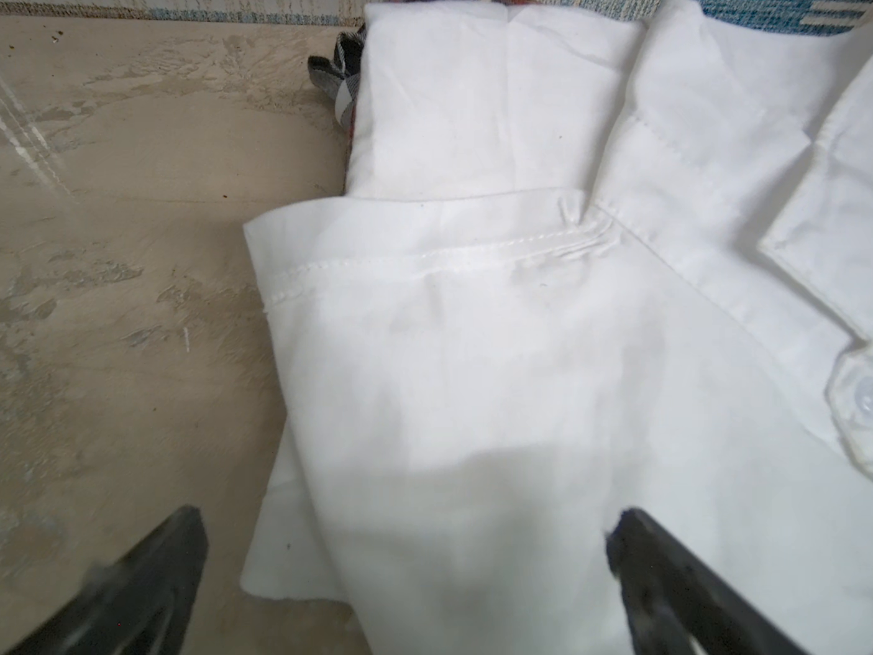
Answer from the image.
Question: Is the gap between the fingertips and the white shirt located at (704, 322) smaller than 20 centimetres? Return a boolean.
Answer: True

